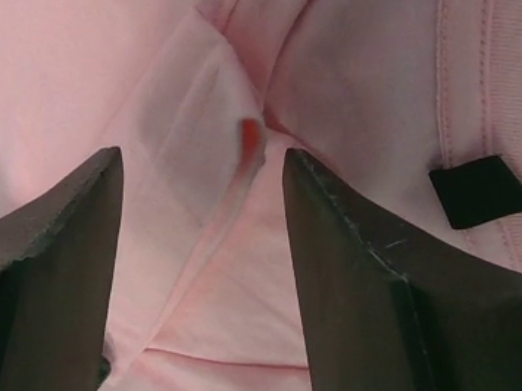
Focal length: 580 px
**Let's figure out how wide the small dark label near column 481, row 191 is. Roughly is fine.**
2 cm

**What distance separates the small dark label near column 481, row 191 from the camera? Roughly is fine.**
13 cm

